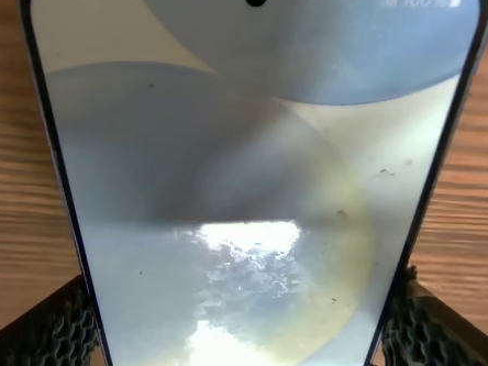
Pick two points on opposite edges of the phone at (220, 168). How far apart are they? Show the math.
True size ≈ 7.5 cm
Endpoints: (57, 168), (437, 168)
Apparent size = 437 - 57 = 380 px
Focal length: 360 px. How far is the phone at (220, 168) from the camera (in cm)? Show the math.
Depth = focal length * true size / apparent size = 360 * 7.5 / 380 = 7.1 cm
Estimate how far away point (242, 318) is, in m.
0.09
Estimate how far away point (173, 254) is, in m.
0.08
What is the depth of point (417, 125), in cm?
6.5
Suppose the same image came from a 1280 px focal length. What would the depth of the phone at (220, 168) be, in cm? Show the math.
Depth = focal length * true size / apparent size = 1280 * 7.5 / 380 = 25.3 cm
